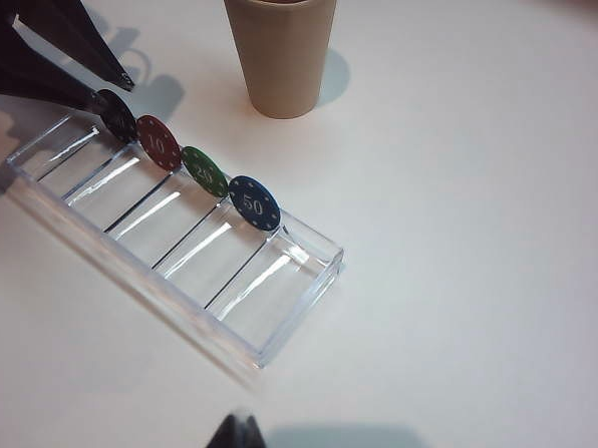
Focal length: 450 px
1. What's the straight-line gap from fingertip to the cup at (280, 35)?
0.231 m, roughly.
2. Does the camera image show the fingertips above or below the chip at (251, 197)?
In the camera image, the fingertips are below the chip at (251, 197).
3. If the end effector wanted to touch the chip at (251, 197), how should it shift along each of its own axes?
It's 0.013 m to the left, 0.036 m down and 0.175 m forward in the gripper's frame.
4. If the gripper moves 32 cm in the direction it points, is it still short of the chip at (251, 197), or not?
No
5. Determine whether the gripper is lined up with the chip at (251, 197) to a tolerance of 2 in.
Yes
